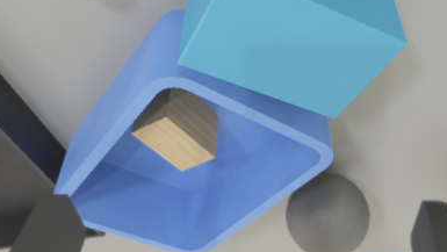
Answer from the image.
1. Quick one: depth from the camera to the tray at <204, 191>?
36.8 centimetres
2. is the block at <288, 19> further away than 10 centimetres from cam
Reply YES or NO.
YES
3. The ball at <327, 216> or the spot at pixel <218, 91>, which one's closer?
The spot at pixel <218, 91>
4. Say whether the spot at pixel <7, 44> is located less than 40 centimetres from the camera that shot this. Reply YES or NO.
YES
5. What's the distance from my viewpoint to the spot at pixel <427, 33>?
25.1 centimetres
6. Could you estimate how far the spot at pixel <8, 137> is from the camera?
28.9 centimetres
